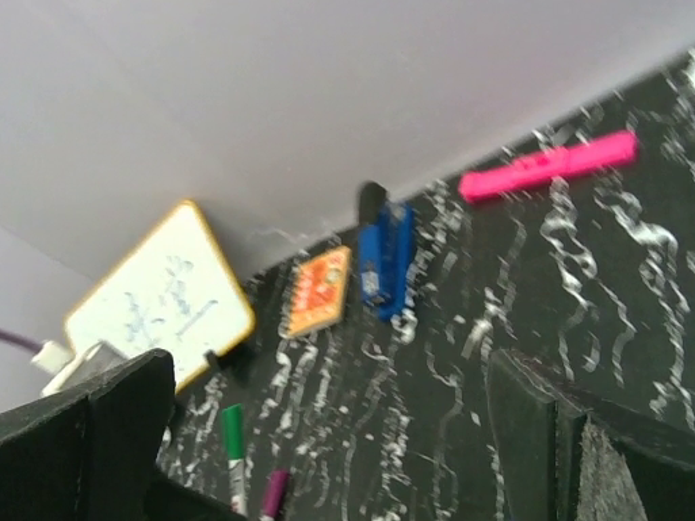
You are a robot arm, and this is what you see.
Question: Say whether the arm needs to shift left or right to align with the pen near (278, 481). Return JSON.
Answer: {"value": "left"}

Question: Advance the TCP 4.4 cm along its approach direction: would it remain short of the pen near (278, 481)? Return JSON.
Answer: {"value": true}

